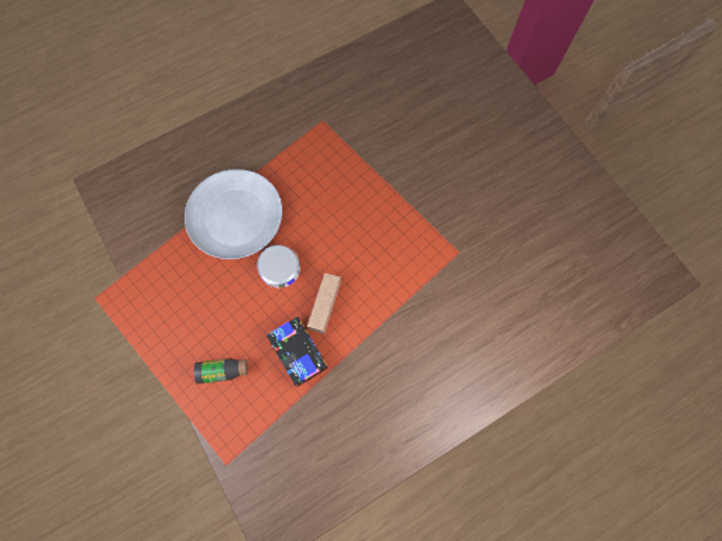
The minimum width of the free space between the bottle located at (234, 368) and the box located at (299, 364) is 5.7 cm.
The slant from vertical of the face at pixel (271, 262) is 90°.
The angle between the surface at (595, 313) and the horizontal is 0°.
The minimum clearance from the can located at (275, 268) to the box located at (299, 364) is 7.6 cm.
